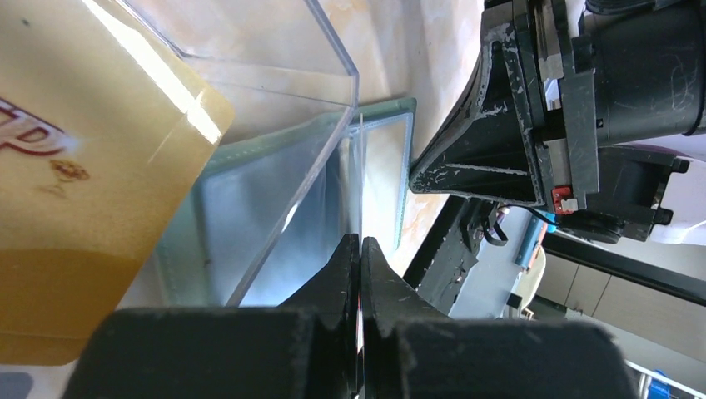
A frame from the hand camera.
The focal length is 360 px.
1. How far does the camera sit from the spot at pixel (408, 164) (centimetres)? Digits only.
23.0
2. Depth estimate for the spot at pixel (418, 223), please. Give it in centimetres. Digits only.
27.7
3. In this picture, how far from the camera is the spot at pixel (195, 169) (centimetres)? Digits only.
7.6
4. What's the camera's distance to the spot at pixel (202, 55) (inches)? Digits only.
4.2
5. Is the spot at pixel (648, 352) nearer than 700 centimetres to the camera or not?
yes
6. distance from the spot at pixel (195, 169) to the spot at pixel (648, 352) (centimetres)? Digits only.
448.4
